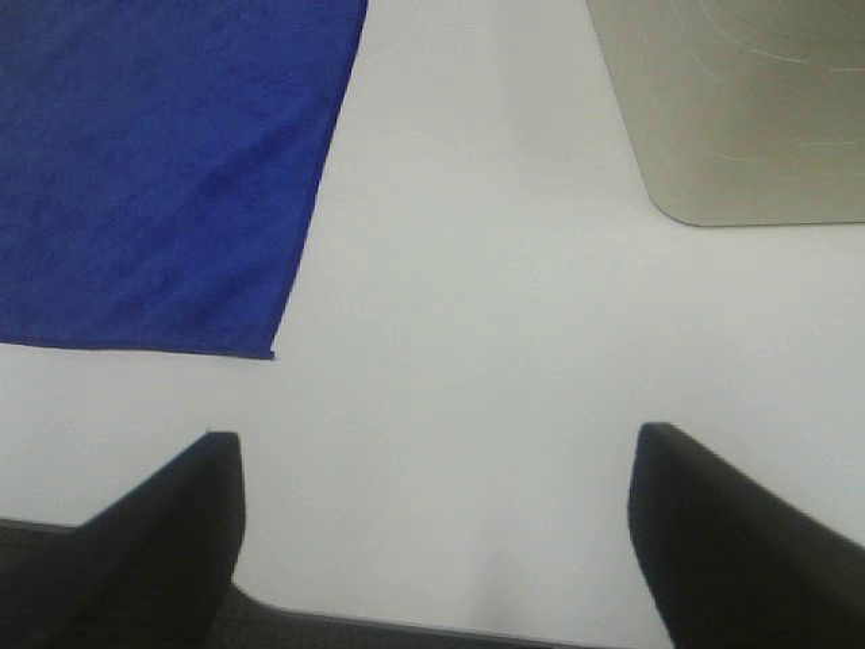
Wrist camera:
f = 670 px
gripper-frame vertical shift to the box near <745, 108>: Up 4.0 centimeters
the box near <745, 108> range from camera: 34.3 centimeters
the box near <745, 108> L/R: Right
